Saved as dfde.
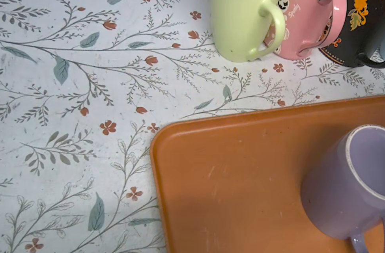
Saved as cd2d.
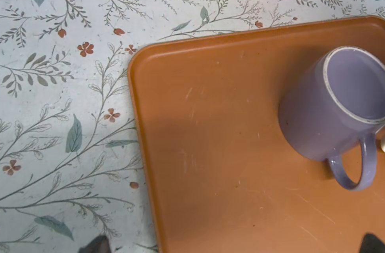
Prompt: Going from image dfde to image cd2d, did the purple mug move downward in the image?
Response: no

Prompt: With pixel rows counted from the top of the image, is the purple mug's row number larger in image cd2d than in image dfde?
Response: no

